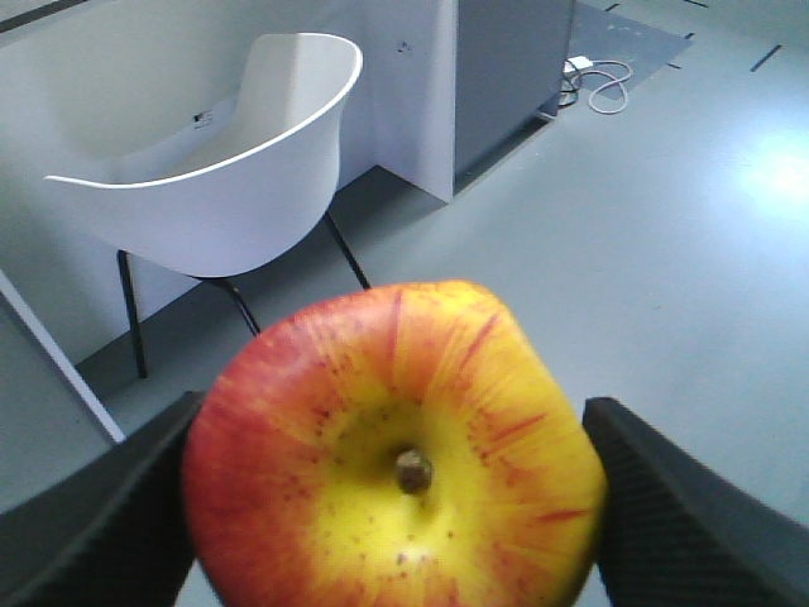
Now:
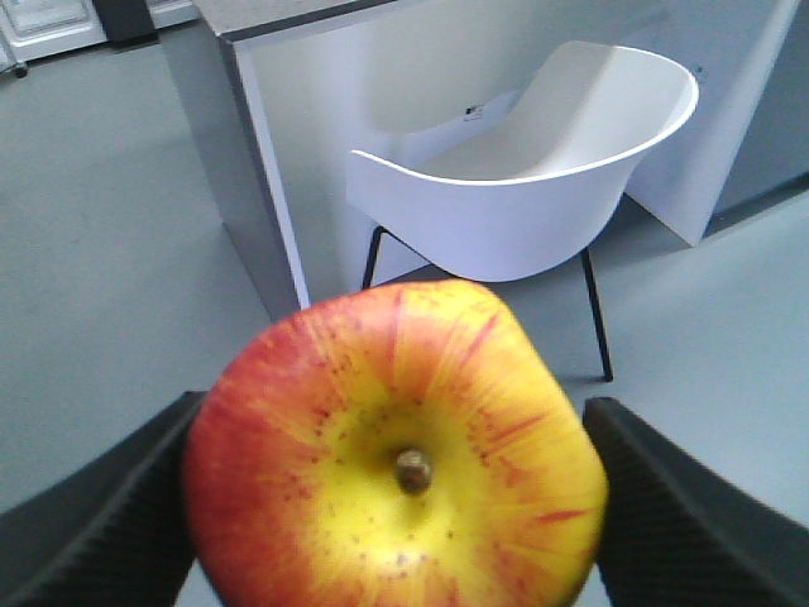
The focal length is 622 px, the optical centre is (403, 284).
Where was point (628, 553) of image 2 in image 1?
on the gripper
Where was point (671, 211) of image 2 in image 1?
[421, 174]
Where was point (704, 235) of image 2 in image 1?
[455, 191]
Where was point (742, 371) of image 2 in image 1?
[504, 299]
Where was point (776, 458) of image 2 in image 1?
hidden
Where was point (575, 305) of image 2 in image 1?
[356, 279]
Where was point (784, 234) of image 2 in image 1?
[520, 174]
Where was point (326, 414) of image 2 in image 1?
moved
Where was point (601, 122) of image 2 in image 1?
[309, 105]
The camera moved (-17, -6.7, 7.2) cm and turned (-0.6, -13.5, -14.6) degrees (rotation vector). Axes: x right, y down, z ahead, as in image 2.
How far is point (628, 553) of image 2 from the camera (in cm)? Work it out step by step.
In image 1: it moves with the camera, so can't triangulate
Depth ~ 9.8 cm
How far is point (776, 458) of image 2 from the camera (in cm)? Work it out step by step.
In image 1: hidden, so can't triangulate
Depth ~ 134.2 cm
